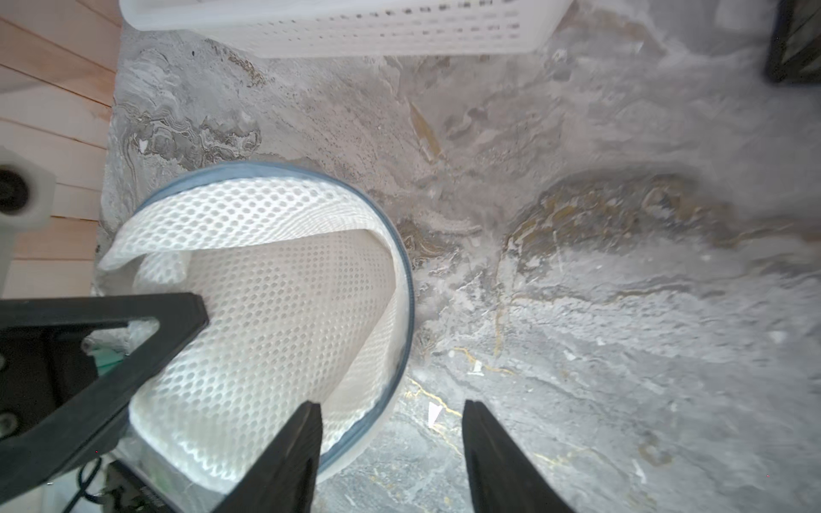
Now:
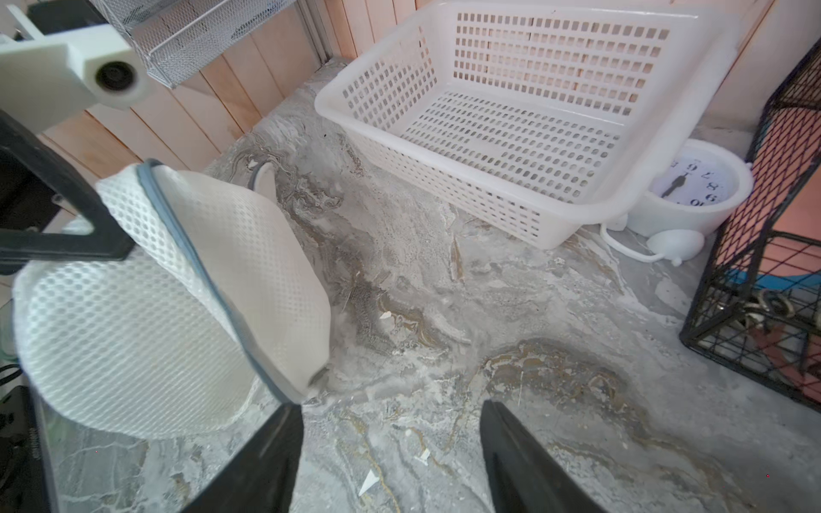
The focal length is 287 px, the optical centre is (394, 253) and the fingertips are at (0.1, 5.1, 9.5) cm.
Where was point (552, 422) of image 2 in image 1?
[608, 272]
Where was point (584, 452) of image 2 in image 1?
[656, 287]
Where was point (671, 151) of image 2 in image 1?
out of view
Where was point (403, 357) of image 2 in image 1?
[413, 281]
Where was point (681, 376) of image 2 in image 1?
[773, 131]
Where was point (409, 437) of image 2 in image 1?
[455, 357]
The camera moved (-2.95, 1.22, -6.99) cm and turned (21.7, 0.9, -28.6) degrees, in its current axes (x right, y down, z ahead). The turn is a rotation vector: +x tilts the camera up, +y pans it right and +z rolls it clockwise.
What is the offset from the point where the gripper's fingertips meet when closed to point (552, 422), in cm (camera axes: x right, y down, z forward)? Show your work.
Same point in image 1: (608, 272)
Lens distortion: small, but non-square pixels can throw off triangulation
Estimated depth ≈ 22.2 cm
Right of the camera ≈ 12.3 cm
Down from the camera ≈ 12.3 cm
From the fingertips = (right, down, depth) - fingertips = (12.3, 12.3, 22.2) - (0.1, 5.1, 9.5) = (12.2, 7.2, 12.7) cm
Would the fingertips close on that exact spot? no
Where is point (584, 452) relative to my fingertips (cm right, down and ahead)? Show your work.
Same point in image 1: (656, 287)
Lens distortion: small, but non-square pixels can throw off triangulation
Estimated depth ≈ 20.9 cm
Right of the camera ≈ 13.9 cm
Down from the camera ≈ 13.6 cm
From the fingertips = (right, down, depth) - fingertips = (13.9, 13.6, 20.9) - (0.1, 5.1, 9.5) = (13.8, 8.5, 11.4) cm
Would the fingertips close on that exact spot? no
